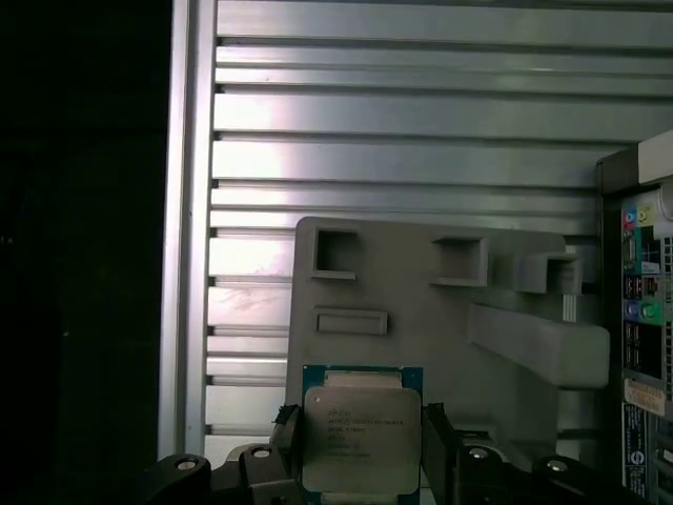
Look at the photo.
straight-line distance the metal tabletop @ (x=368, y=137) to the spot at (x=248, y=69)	114mm
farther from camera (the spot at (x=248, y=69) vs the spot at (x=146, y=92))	the spot at (x=146, y=92)
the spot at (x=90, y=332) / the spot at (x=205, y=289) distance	1011mm
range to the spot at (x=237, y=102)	343mm
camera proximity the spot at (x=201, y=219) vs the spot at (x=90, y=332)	the spot at (x=201, y=219)
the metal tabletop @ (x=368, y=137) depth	343mm
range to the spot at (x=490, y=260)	334mm
